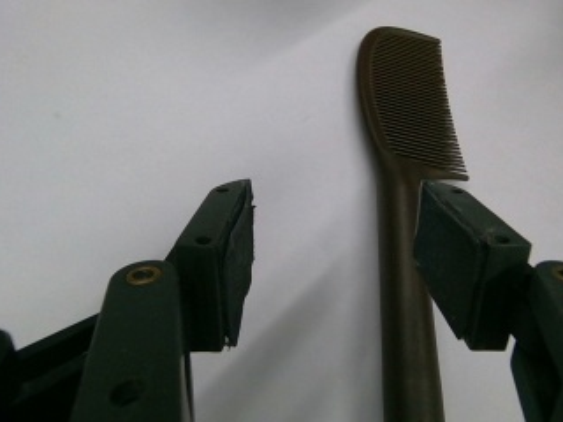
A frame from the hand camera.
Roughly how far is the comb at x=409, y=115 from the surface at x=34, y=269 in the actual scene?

173 millimeters

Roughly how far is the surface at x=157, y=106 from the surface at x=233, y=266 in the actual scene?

122 millimeters

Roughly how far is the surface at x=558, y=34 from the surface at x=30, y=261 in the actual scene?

325 millimeters

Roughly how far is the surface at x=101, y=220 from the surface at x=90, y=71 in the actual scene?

81 millimeters

